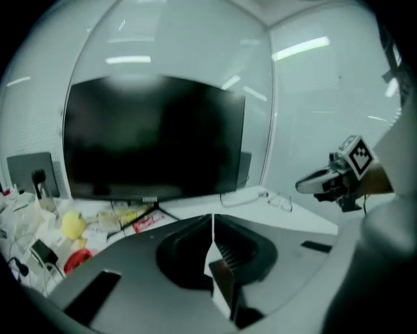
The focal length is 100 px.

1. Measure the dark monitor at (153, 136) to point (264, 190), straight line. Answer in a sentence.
Between the dark monitor at (153, 136) and point (264, 190), the distance is 696 millimeters.
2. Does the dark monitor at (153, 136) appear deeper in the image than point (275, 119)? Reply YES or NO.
NO.
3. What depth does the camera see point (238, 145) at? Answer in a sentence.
Seen from the camera, point (238, 145) lies at a depth of 341 millimeters.
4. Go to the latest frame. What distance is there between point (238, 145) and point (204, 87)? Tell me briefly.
The Euclidean distance from point (238, 145) to point (204, 87) measures 220 millimeters.
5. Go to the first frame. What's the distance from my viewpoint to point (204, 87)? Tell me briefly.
Point (204, 87) is at a depth of 251 millimeters.
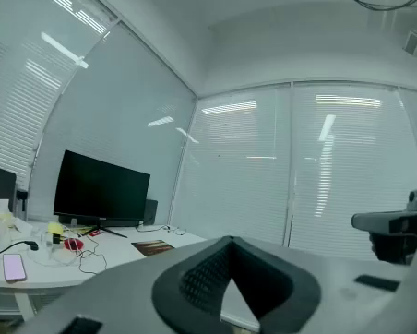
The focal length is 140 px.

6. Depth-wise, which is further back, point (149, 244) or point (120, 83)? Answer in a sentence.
Of point (149, 244) and point (120, 83), the more remote from the camera is point (120, 83).
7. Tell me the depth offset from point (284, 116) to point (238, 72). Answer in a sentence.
The offset in depth of point (238, 72) relative to point (284, 116) is 460 millimeters.
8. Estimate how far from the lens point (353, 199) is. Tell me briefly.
Point (353, 199) sits 671 millimeters from the camera.
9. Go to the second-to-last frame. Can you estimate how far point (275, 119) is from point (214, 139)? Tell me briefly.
Straight-line distance, point (214, 139) to point (275, 119): 653 millimeters.
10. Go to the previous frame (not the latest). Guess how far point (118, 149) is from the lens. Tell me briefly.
Looking through the camera, point (118, 149) is about 195 millimeters away.
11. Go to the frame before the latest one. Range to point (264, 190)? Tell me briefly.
Point (264, 190) has a depth from the camera of 616 millimeters.
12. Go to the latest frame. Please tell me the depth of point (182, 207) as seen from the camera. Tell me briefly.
The camera sees point (182, 207) at a depth of 1467 millimeters.
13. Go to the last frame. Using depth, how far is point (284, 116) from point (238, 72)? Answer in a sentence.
The vector from point (284, 116) to point (238, 72) has a length of 943 millimeters.
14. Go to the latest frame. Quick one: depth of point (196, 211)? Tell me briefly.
The range from the camera to point (196, 211) is 1360 millimeters.
